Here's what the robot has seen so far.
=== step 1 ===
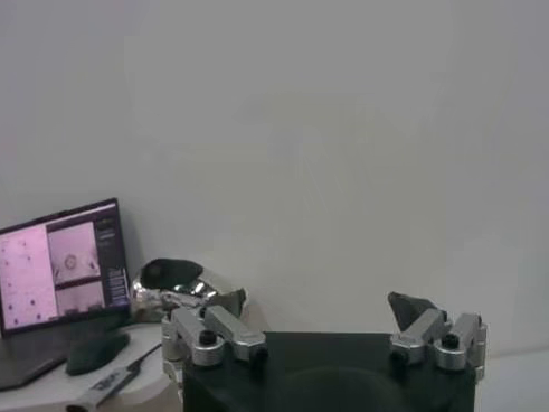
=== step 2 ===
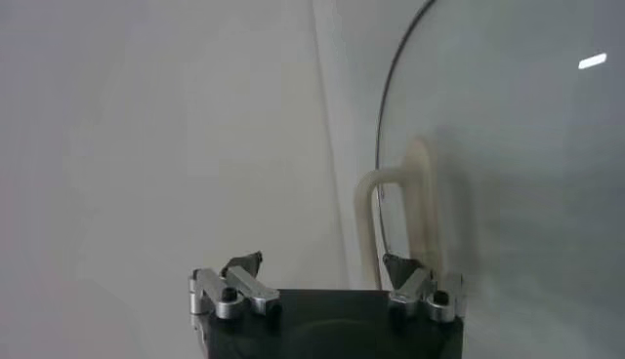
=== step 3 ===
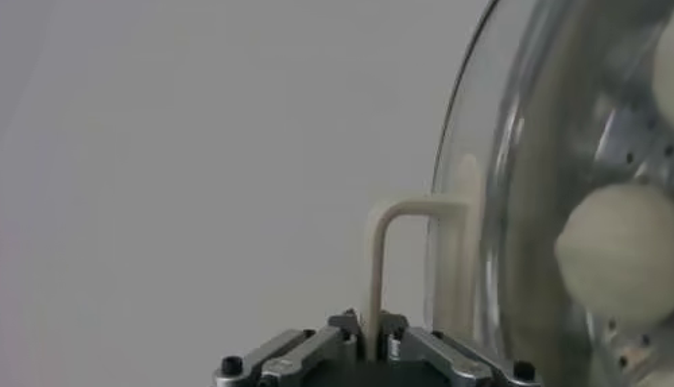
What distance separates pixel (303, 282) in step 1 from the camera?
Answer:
0.710 meters
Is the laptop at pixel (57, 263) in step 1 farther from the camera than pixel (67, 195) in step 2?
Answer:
Yes
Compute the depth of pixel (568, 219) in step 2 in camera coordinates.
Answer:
0.160 meters
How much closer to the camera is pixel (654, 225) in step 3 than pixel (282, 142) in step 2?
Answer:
0.331 meters
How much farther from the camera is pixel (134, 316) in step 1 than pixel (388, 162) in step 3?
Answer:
0.209 meters
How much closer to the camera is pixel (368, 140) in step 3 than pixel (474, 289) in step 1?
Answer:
0.113 meters
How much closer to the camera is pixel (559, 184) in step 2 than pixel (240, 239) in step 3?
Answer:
0.343 meters
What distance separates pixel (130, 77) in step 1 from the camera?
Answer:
0.795 meters
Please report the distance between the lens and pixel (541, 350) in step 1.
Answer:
0.598 meters
